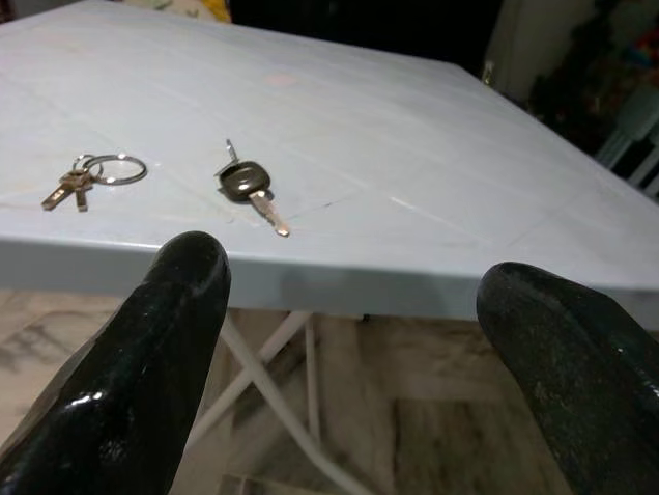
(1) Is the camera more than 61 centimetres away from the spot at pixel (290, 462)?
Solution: yep
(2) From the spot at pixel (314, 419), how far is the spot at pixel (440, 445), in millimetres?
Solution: 331 millimetres
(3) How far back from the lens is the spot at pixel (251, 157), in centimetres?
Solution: 37.0 centimetres
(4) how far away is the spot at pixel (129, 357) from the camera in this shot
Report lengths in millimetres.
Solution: 60 millimetres
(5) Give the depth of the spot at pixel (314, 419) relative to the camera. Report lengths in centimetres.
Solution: 81.8 centimetres
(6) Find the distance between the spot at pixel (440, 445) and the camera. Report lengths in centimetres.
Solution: 95.0 centimetres
